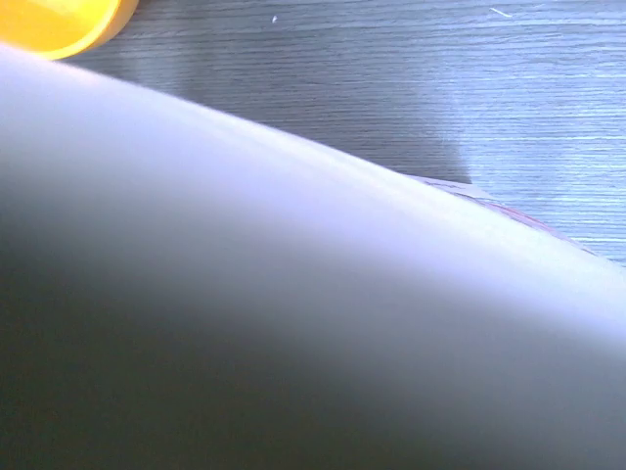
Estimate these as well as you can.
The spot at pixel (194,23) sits 23 centimeters from the camera.
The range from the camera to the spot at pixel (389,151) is 25 centimeters.
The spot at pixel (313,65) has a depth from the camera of 24 centimeters.
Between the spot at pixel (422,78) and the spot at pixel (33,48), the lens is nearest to the spot at pixel (33,48).
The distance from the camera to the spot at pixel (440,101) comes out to 24 centimeters.
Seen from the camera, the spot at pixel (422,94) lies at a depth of 24 centimeters.
